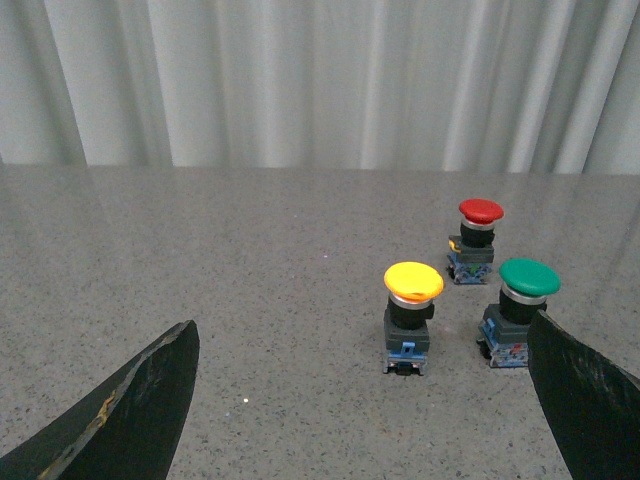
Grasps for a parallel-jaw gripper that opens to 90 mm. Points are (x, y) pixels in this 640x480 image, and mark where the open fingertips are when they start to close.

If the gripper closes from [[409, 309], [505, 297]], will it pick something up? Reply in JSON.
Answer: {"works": false, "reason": "finger_hits_object"}

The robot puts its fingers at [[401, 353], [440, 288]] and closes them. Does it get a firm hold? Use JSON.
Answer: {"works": true}

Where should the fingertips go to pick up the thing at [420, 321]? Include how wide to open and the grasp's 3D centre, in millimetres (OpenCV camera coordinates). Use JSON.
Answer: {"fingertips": [[366, 303], [452, 319]], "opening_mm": 60, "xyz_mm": [63, 46, 281]}

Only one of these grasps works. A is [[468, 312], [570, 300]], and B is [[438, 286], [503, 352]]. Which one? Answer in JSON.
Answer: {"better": "A", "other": "misses"}

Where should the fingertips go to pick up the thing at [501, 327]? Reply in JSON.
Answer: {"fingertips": [[489, 278], [558, 340]]}

